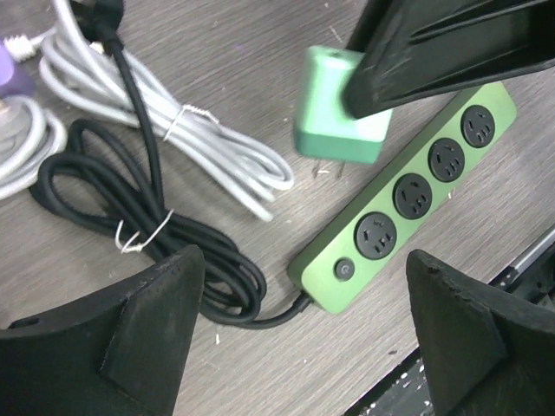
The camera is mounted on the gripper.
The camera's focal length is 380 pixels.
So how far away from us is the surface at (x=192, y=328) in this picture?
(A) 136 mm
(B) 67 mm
(A) 136 mm

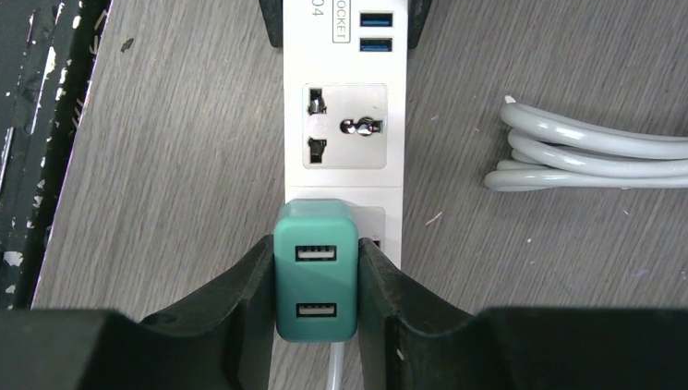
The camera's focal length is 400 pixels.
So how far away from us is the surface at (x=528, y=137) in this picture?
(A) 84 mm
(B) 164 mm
(B) 164 mm

